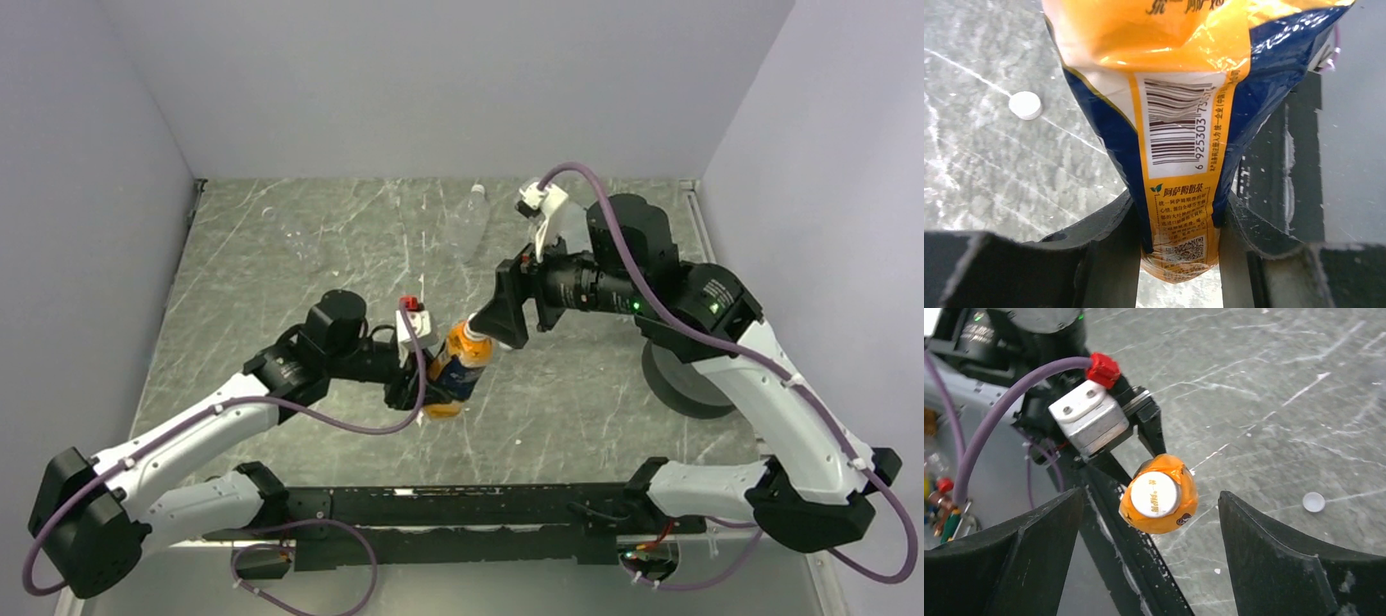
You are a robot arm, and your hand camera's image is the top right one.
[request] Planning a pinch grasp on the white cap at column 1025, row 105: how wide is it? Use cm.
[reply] Just about 3.4 centimetres.
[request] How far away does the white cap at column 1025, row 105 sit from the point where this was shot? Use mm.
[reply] About 315 millimetres.
